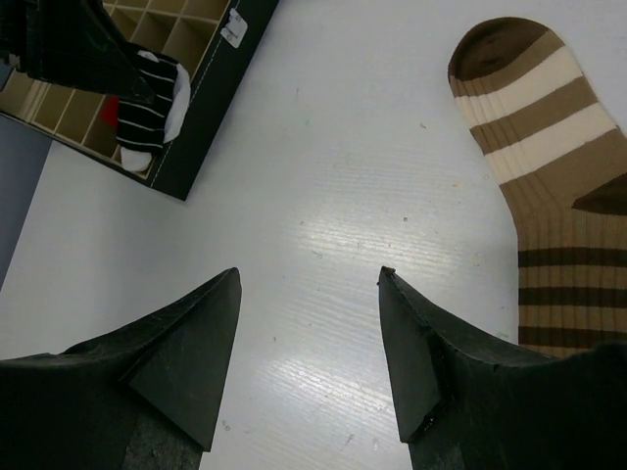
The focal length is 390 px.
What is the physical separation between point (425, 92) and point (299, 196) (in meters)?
0.133

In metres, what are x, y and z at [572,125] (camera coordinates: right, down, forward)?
(0.165, -0.071, 0.250)

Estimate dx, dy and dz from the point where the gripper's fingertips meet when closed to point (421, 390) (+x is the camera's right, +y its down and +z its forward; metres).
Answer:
(0.027, 0.016, -0.065)

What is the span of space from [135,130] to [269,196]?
5.07 inches

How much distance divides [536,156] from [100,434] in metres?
0.277

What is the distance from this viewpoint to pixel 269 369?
31.1cm

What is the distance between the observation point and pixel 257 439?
0.302m

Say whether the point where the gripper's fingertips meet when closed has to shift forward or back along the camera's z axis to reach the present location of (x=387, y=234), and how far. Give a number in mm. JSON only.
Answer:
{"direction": "forward", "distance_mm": 145}

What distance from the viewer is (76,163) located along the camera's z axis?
48.8 centimetres

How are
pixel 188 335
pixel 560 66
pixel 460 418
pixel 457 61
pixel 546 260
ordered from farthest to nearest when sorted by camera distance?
1. pixel 457 61
2. pixel 560 66
3. pixel 546 260
4. pixel 188 335
5. pixel 460 418

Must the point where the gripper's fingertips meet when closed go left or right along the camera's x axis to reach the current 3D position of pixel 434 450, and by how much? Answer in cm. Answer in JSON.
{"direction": "right", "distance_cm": 2.8}

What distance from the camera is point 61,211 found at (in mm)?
479

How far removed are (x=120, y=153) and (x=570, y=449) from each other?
0.415 metres

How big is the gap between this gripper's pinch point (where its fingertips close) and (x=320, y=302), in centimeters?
16.0

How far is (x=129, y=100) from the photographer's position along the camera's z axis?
0.323 m

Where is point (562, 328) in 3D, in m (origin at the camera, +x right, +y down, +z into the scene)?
(0.144, 0.057, 0.228)

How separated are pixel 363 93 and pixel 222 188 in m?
0.159

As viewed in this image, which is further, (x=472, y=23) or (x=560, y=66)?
(x=472, y=23)

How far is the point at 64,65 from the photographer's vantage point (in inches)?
11.52

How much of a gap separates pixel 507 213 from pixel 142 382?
0.829ft

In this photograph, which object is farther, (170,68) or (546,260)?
(170,68)

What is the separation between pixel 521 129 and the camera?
0.862ft

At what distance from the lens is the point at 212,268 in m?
0.358

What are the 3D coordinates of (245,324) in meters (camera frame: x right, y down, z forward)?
(-0.065, 0.078, 0.330)

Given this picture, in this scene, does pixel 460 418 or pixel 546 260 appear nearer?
pixel 460 418

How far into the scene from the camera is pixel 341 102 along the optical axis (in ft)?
1.106

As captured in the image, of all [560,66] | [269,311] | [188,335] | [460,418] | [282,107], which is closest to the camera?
[460,418]
